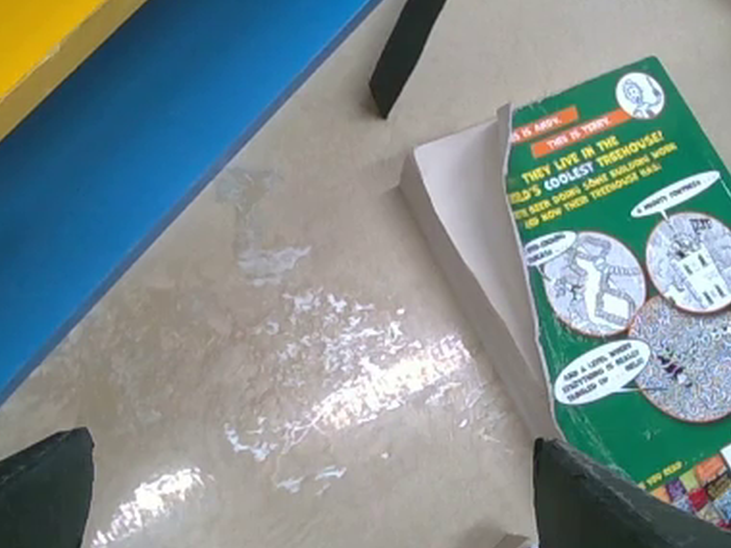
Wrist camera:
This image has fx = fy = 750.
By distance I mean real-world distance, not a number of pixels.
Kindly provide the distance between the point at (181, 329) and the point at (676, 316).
about 205 millimetres

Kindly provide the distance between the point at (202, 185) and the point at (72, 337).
about 86 millimetres

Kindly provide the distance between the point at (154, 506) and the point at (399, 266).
about 144 millimetres

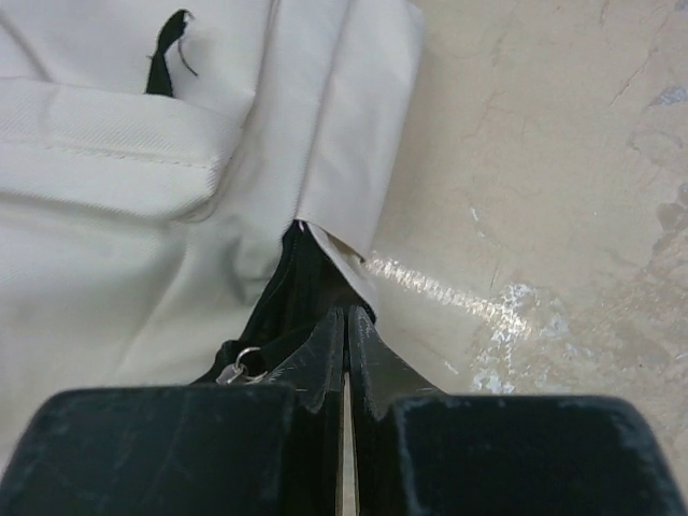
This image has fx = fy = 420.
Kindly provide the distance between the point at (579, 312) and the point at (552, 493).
about 272 millimetres

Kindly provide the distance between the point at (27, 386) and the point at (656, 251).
about 344 millimetres

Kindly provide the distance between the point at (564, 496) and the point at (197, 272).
about 162 millimetres

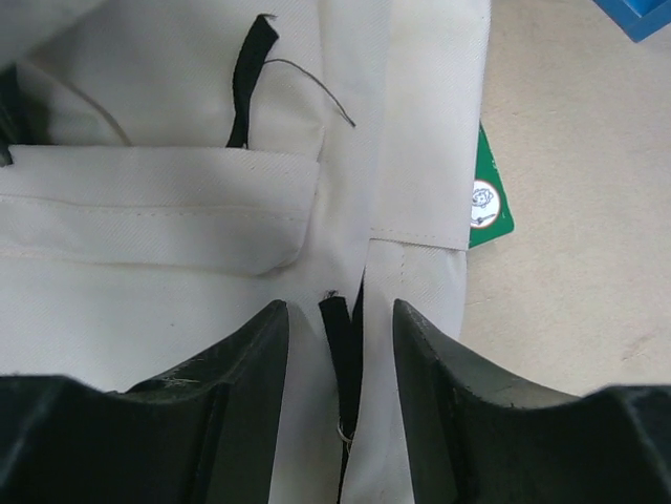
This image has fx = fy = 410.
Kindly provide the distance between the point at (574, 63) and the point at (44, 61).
about 262 millimetres

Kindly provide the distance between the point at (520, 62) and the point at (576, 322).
about 152 millimetres

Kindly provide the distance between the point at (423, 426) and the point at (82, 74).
about 160 millimetres

